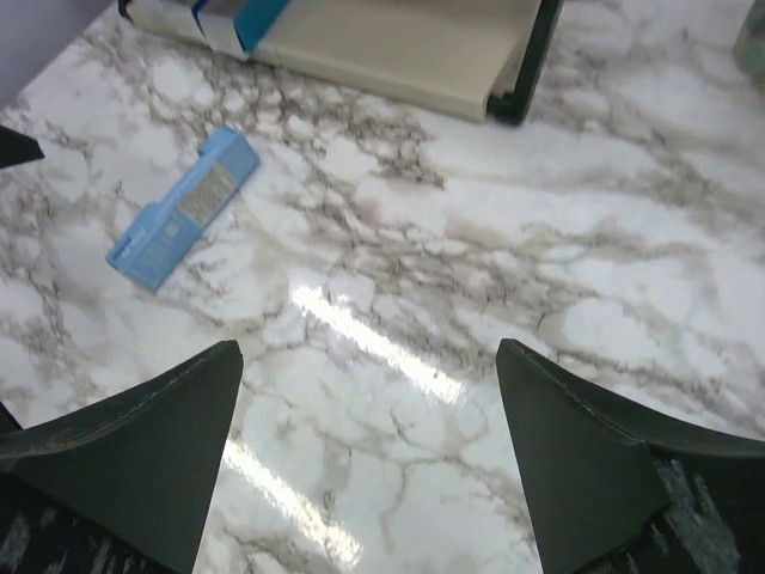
Vertical direction of the beige board at x=436, y=54 from the blue carton at x=169, y=226 in the frame: up
Compared with the blue carton at x=169, y=226, the jaws are further to the right in the image.
If the robot picked up the blue carton at x=169, y=226, it would carry it to the beige board at x=436, y=54 by moving it to the right in the frame.
